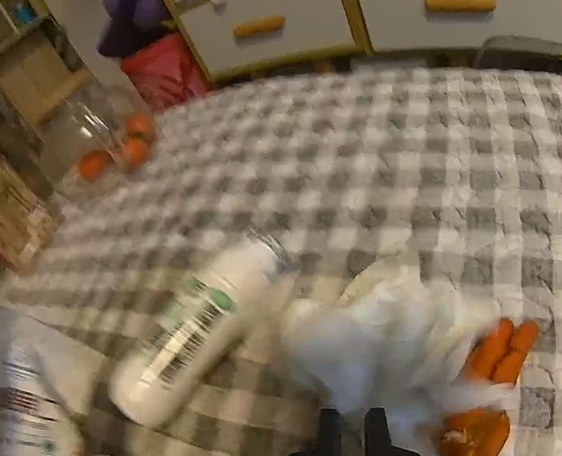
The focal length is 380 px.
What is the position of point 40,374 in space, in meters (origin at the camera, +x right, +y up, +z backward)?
(-0.098, -0.049, -0.122)

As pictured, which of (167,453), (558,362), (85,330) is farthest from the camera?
(85,330)

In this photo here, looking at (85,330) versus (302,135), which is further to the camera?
(302,135)

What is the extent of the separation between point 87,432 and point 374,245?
20.3cm

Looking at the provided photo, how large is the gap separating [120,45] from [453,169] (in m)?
0.953

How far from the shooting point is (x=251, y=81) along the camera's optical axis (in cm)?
89.0

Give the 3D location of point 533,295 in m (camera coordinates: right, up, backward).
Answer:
(0.113, -0.026, -0.145)

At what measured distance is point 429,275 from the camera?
174mm

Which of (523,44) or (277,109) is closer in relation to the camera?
(277,109)

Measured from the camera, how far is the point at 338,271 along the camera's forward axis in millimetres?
197

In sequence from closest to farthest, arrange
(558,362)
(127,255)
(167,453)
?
(558,362)
(167,453)
(127,255)

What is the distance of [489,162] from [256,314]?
0.165 m

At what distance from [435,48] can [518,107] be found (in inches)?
18.08

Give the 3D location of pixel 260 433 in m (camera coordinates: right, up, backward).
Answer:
(-0.012, -0.091, -0.154)

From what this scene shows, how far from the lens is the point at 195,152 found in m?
0.347

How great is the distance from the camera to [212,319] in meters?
0.174

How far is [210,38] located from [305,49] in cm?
21.7

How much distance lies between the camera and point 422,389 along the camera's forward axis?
11.5cm

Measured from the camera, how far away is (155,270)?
0.255 meters

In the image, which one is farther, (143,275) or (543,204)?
(143,275)

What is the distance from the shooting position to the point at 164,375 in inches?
6.41

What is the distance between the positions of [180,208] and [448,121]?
207mm

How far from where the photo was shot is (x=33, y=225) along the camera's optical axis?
376 millimetres
